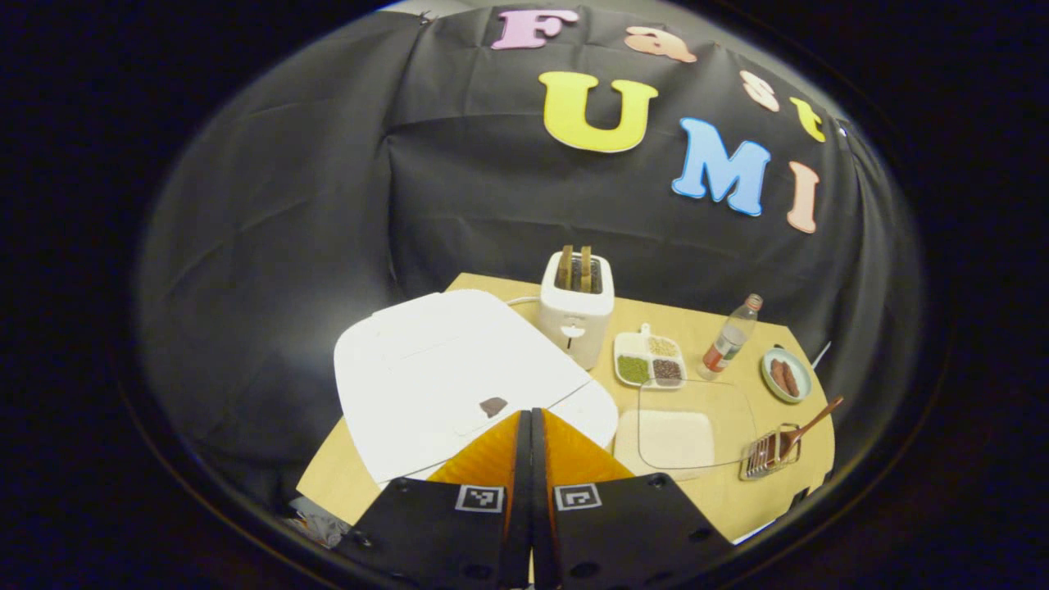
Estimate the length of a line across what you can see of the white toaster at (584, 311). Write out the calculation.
Actual size ~ 12.5 cm
Edges: (540, 306), (610, 314)
Size in pixels = sqrt((610 - 540)**2 + (314 - 306)**2) = 70 px
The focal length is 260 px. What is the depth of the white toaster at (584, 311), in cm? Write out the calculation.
Depth = focal length * actual size / size in pixels = 260 * 12.5 / 70 = 46.4 cm
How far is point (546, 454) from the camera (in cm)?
9.4
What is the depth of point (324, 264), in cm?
64.5
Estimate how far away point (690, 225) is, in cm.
68.0
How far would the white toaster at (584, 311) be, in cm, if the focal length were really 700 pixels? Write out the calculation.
Depth = focal length * actual size / size in pixels = 700 * 12.5 / 70 = 125.0 cm
